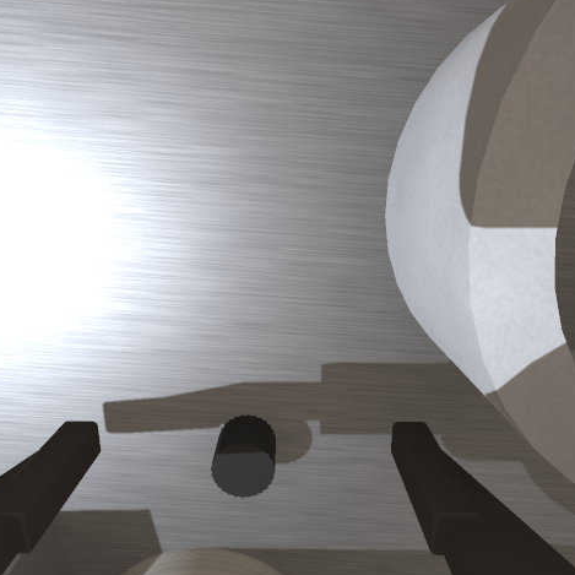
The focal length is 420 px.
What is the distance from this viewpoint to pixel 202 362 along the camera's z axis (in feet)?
0.36

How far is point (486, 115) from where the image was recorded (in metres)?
0.06

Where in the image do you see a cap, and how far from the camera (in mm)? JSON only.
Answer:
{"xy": [244, 456], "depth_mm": 103}

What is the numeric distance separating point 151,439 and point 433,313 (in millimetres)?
85

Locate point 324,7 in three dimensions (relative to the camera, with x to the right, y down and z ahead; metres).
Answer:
(0.008, -0.060, 0.092)

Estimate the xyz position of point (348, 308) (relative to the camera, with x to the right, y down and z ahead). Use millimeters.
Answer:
(16, 5, 108)

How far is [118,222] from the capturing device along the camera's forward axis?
0.10 meters

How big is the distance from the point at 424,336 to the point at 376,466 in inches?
1.61

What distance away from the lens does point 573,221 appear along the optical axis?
0.10 m

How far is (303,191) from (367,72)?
29mm

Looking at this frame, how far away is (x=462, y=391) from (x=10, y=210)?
0.12 m

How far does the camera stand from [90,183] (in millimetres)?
100

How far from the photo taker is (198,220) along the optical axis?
102mm

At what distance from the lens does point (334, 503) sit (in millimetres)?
122

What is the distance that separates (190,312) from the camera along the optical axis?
10.8cm
